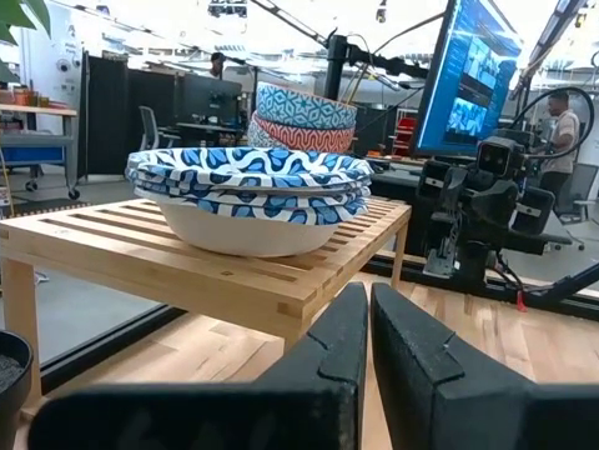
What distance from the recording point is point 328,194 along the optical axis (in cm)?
25.9

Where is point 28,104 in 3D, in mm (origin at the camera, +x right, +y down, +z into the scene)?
(-3101, -1380, 4866)

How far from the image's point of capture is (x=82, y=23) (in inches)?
213.60

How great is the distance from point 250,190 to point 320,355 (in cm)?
18.4

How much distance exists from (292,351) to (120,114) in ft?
20.742

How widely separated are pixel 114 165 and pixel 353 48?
514.4cm

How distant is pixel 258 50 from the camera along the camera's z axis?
5.184m

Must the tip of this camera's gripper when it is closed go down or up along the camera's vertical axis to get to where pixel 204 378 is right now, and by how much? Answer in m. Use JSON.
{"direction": "down", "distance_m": 0.139}

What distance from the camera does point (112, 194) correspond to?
5222mm

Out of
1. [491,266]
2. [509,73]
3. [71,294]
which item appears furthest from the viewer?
[71,294]

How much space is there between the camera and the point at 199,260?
0.895ft

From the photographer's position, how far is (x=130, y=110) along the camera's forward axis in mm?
5767

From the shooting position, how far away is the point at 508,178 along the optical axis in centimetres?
54.7

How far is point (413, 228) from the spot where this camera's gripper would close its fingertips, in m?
1.073

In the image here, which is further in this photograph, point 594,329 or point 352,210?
point 594,329

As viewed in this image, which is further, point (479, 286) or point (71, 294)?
point (71, 294)

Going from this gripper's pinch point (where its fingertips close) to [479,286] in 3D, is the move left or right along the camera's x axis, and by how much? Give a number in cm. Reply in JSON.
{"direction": "right", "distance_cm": 31.1}

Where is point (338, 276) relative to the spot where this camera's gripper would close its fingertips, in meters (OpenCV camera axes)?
(0.009, 0.016, 0.170)

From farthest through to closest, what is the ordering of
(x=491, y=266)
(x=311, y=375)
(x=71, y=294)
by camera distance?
1. (x=71, y=294)
2. (x=491, y=266)
3. (x=311, y=375)

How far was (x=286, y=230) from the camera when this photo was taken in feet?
0.850

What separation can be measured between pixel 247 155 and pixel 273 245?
15.4 centimetres

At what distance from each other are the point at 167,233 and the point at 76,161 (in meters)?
5.805

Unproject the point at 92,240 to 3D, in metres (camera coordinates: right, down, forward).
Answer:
(-0.145, 0.011, 0.296)

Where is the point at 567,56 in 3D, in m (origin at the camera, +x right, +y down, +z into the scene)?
(3.057, -1.923, 4.369)

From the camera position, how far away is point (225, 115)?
546.1cm

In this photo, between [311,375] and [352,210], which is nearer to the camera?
[311,375]

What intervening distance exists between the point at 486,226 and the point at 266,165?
453mm
